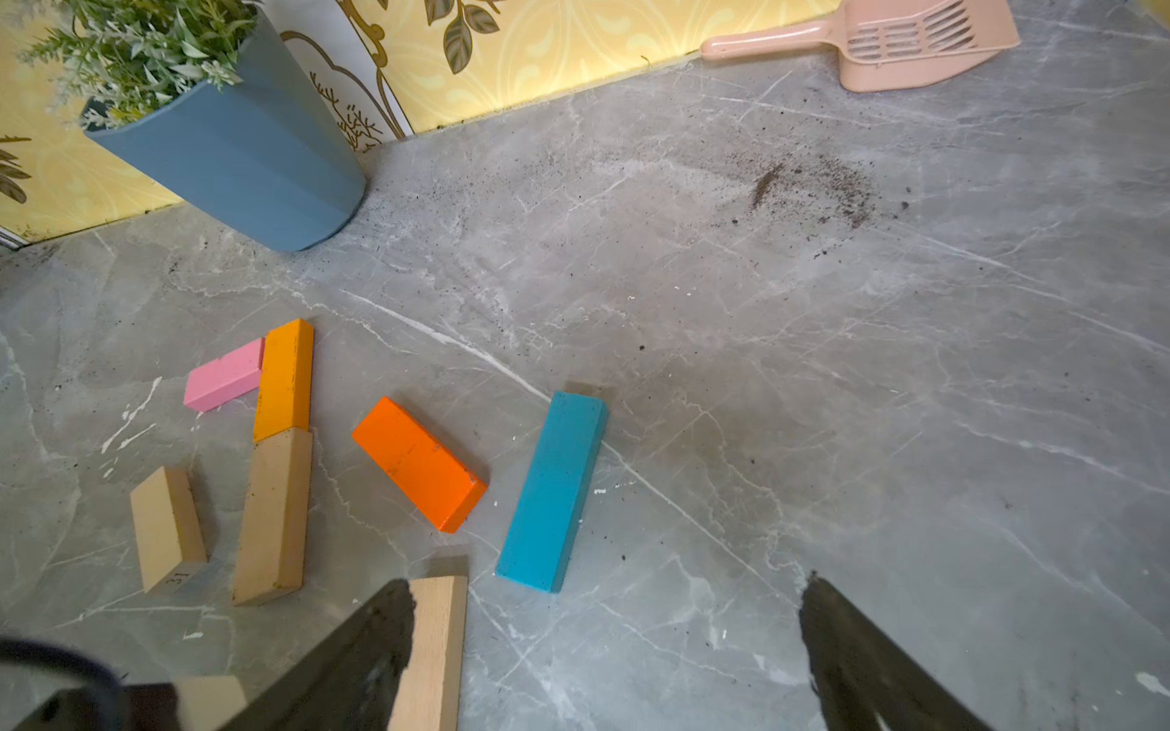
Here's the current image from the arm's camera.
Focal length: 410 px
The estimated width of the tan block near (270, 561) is 1.4 inches.
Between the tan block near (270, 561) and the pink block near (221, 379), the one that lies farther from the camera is the pink block.
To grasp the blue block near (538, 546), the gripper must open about 1.2 inches.
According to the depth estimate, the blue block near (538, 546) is 7.6 inches from the camera.
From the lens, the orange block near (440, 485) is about 8.7 inches away.
